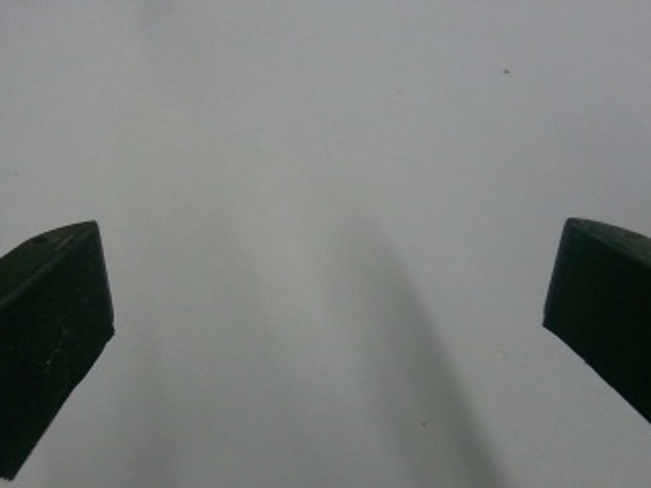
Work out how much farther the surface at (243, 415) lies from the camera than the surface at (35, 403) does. 3.7 in
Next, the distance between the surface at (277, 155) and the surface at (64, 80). 4.9 in
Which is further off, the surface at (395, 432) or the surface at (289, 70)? the surface at (289, 70)
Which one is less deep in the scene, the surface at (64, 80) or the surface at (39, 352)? the surface at (39, 352)
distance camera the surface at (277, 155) 7.6 in
